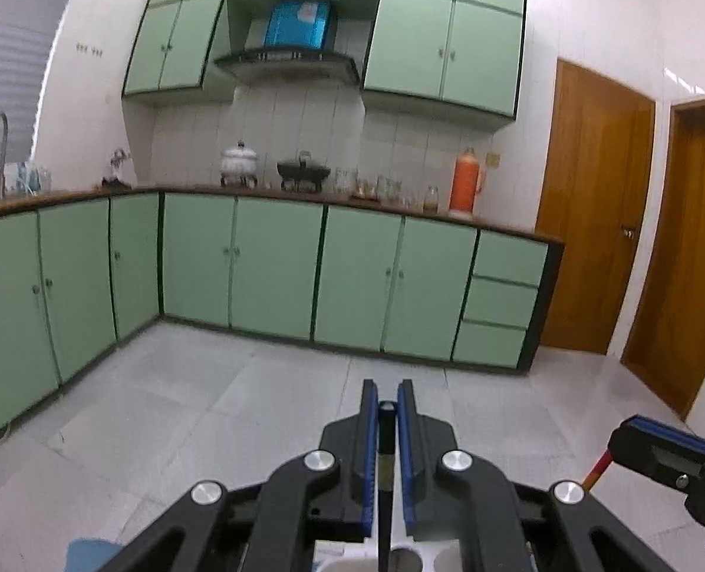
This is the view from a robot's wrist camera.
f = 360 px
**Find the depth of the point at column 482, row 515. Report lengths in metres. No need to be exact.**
0.06 metres.

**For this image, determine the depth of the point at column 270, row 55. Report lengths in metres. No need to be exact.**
1.60 metres.

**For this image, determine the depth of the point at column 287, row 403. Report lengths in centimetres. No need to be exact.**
141 centimetres.

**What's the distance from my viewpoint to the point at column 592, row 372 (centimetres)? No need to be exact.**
197 centimetres.

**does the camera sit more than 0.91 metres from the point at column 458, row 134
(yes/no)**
Yes.

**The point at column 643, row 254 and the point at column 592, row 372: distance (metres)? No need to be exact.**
0.98 metres.

